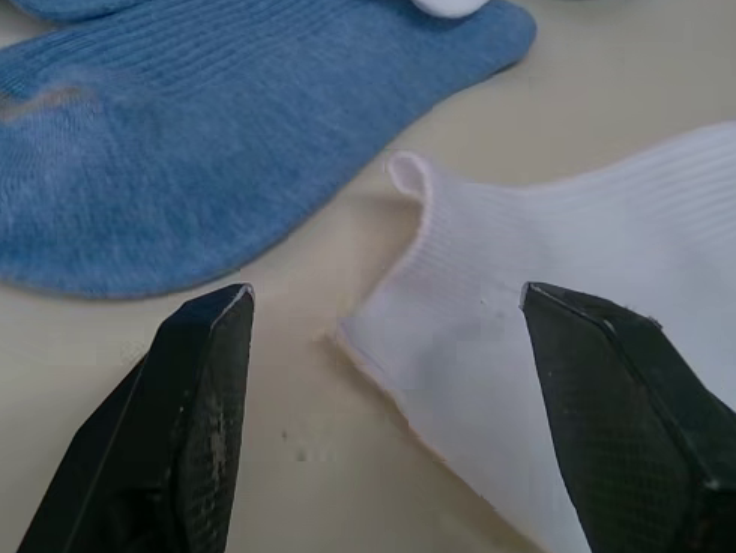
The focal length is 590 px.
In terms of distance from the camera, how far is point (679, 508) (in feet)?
0.196

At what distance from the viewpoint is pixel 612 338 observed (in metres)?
0.073

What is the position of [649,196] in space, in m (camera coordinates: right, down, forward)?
(0.078, -0.022, 0.166)

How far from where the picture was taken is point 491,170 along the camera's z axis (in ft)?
0.567

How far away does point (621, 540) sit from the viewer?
7.0 cm

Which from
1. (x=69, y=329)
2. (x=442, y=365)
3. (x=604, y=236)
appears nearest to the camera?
(x=69, y=329)

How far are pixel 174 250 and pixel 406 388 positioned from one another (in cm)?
5.3

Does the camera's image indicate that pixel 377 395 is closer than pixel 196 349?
No

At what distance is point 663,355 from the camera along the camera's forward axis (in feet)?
0.231

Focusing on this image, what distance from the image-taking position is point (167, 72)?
0.135m

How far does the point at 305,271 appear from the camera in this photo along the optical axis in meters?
0.128

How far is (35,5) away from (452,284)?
119mm

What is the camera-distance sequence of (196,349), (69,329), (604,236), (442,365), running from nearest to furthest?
(196,349)
(69,329)
(442,365)
(604,236)

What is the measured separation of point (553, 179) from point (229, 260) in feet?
0.355

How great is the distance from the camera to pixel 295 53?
16.0cm

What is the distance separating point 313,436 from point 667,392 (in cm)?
6.3

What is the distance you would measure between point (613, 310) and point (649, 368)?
0.014 m

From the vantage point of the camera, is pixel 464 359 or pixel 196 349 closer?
pixel 196 349

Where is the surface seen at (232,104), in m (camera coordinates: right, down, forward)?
(-0.033, -0.041, 0.139)

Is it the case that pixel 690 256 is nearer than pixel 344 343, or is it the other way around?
pixel 344 343

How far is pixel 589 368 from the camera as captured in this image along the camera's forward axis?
3.07 inches

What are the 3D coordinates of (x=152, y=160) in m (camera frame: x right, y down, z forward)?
(-0.045, -0.024, 0.119)

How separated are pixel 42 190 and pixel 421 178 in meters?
0.079
